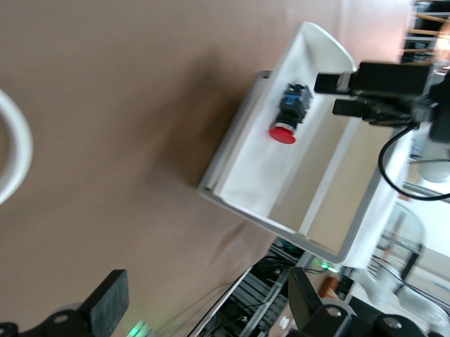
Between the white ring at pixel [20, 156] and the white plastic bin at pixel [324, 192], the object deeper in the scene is the white plastic bin.
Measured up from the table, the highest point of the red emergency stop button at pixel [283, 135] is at 16 cm.
